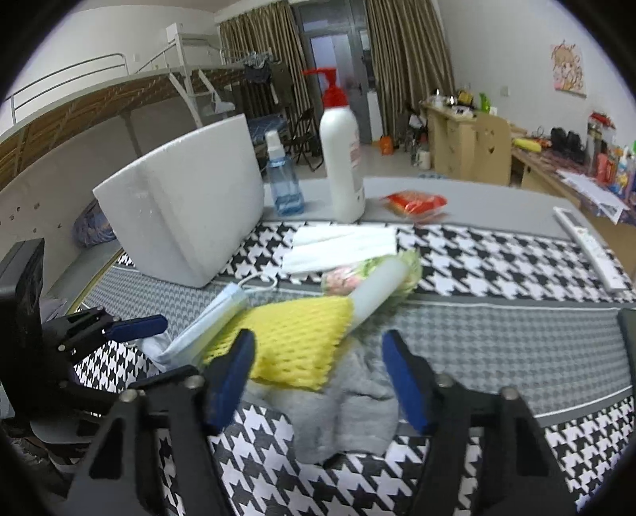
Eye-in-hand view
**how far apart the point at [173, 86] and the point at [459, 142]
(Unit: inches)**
distance from the point at [173, 86] to the point at [459, 142] is roughly 102.7 inches

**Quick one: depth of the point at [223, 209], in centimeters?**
Looking through the camera, the point at [223, 209] is about 27.4 centimeters away.

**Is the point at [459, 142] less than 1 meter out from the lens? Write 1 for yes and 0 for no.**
0

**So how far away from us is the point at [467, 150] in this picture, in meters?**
The point at [467, 150] has a depth from the camera of 1.279 meters.

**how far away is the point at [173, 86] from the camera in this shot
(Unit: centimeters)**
From the viewpoint of this photo, the point at [173, 86] is 156.8 centimeters away.

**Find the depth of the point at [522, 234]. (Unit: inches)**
The camera is separated from the point at [522, 234] by 9.5 inches.

